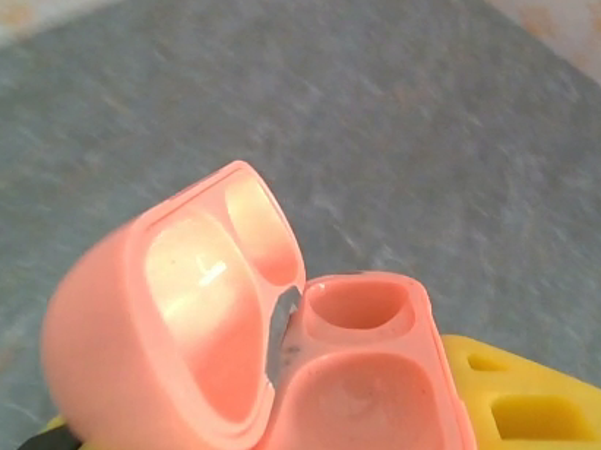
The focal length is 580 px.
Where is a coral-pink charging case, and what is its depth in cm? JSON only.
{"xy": [155, 332], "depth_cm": 5.2}
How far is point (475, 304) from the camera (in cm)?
45.5
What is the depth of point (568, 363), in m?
0.442
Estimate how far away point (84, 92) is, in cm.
49.4
